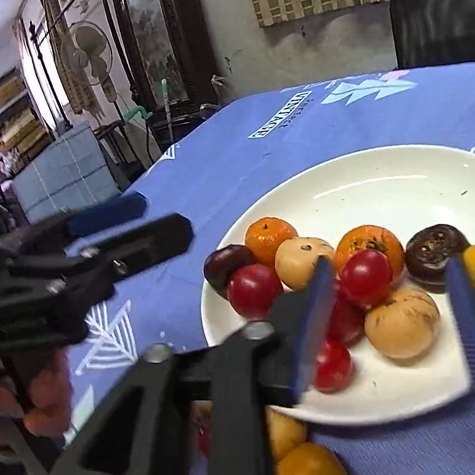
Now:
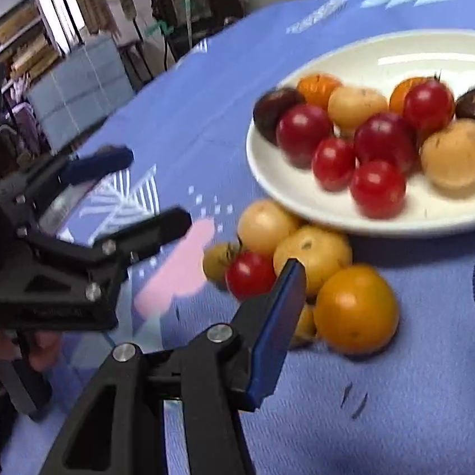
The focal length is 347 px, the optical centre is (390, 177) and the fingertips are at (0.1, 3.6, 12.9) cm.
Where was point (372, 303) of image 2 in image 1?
out of view
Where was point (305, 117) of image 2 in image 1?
[252, 280]
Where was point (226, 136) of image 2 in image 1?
[190, 273]
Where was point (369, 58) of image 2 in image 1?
[325, 184]
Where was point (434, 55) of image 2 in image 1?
[393, 177]
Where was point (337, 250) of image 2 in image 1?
[290, 429]
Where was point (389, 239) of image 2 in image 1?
[338, 425]
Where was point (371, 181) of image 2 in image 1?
[316, 359]
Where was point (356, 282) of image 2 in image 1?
[308, 464]
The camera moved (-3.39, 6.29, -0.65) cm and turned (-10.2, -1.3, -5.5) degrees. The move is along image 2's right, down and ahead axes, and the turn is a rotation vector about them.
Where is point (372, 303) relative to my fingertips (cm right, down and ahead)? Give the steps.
Match in image 1: out of view, so can't triangulate
Estimated depth ≈ 13.8 cm
Right of the camera ≈ -0.8 cm
Down from the camera ≈ 5.3 cm
Offset = (right, down, depth) - fingertips = (-0.8, 5.3, 13.8) - (0.1, 3.6, 12.9) = (-0.9, 1.7, 0.9) cm
If I closed now, would that point be between the fingertips? maybe
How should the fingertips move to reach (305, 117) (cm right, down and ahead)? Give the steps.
Match in image 1: (252, 280)
Lens distortion: too large to triangulate
Estimated depth ≈ 22.9 cm
Right of the camera ≈ -5.8 cm
Down from the camera ≈ -4.1 cm
Offset = (right, down, depth) - fingertips = (-5.8, -4.1, 22.9) - (0.1, 3.6, 12.9) = (-5.9, -7.7, 10.0) cm
If I closed now, would that point be between the fingertips? no
